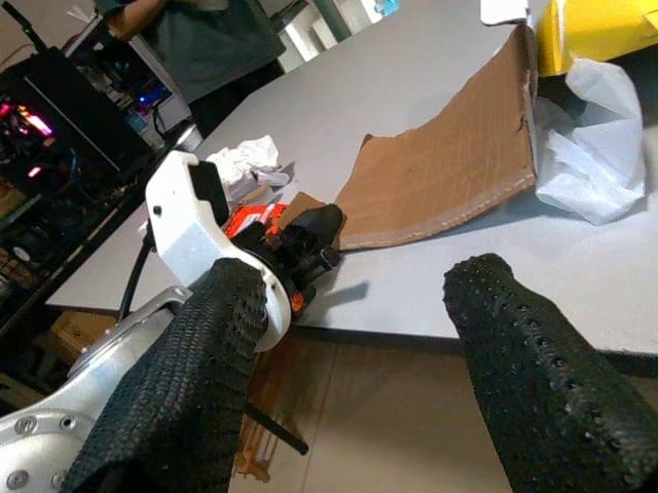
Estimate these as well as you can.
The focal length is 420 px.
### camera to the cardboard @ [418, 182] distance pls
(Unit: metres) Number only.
0.273

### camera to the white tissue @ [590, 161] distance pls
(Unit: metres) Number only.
0.186

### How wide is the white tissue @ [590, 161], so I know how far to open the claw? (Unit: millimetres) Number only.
46

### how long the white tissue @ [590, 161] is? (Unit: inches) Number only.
2.6

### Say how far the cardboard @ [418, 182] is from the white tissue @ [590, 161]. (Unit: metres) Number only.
0.105

